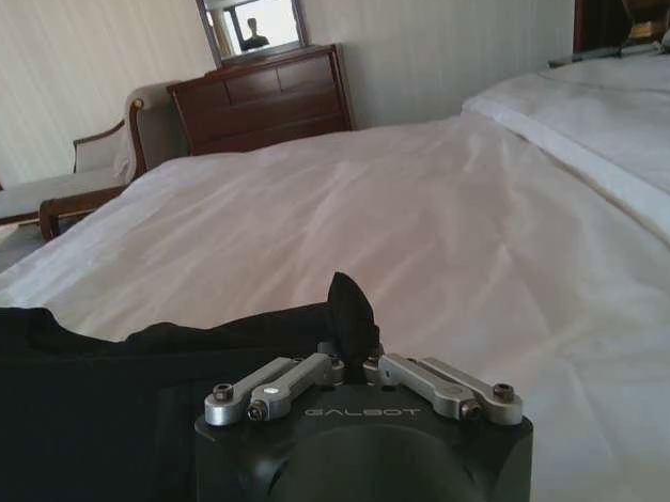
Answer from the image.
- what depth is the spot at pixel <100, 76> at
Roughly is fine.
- Around 3.18 metres.
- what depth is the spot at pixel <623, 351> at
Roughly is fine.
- Around 0.31 metres.
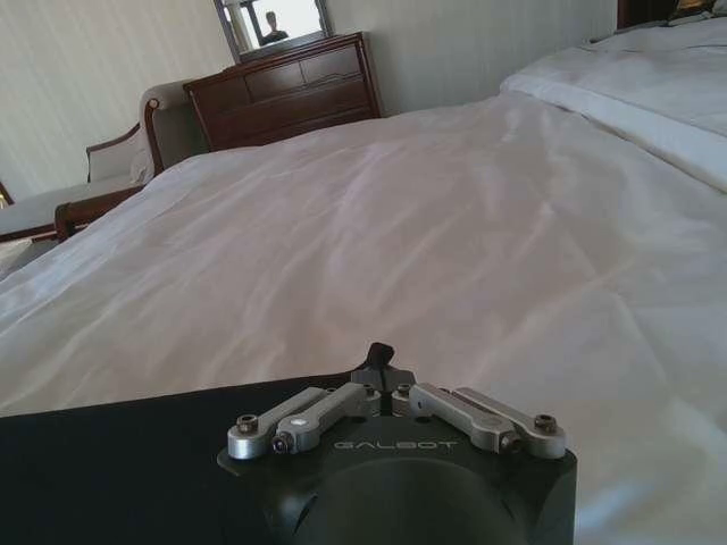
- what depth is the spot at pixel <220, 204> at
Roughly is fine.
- Around 0.81 metres.
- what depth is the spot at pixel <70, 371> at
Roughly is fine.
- Around 0.42 metres.
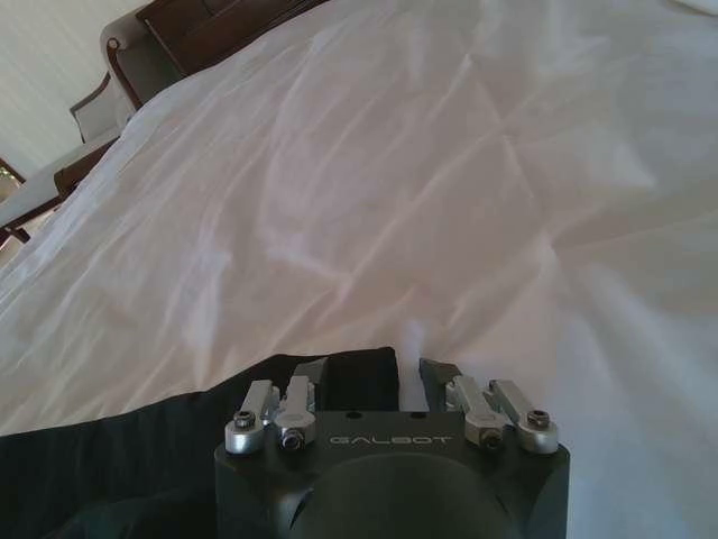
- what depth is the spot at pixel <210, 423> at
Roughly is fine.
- Around 0.25 metres.
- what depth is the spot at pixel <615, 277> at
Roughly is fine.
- Around 0.20 metres.
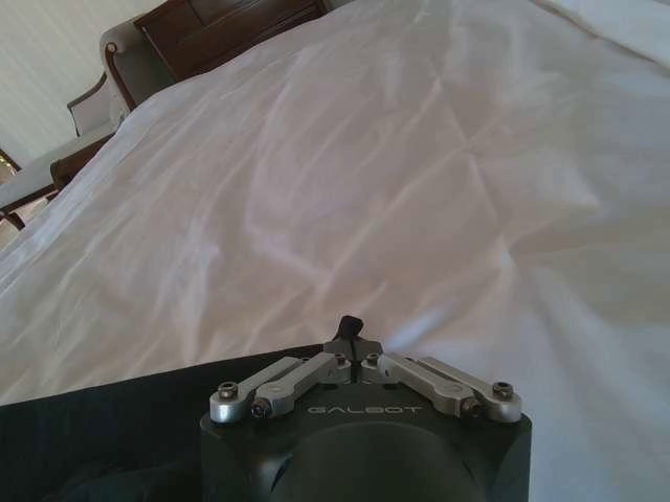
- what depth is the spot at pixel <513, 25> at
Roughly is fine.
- Around 0.50 metres.
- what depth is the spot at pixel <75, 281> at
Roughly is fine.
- Around 0.52 metres.
